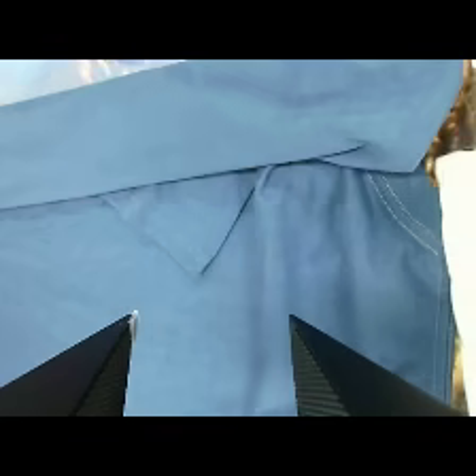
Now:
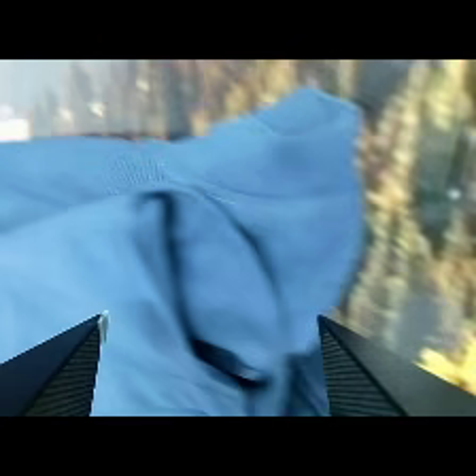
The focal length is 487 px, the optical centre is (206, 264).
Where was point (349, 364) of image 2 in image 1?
on the gripper
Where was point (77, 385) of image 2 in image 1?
on the gripper
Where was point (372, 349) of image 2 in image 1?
on the gripper
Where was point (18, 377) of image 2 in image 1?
on the gripper
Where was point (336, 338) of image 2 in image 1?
on the gripper
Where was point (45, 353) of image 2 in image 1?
on the gripper
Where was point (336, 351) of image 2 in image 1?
on the gripper
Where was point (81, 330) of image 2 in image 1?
on the gripper
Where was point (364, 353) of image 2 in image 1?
on the gripper
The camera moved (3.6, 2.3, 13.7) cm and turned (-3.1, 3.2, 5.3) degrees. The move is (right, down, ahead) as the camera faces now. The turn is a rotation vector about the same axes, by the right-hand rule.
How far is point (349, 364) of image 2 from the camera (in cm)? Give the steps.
Match in image 1: it moves with the camera, so can't triangulate
Depth by eye: about 16.0 cm
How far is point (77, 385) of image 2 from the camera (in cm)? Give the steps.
Match in image 1: it moves with the camera, so can't triangulate
Depth by eye: about 16.3 cm
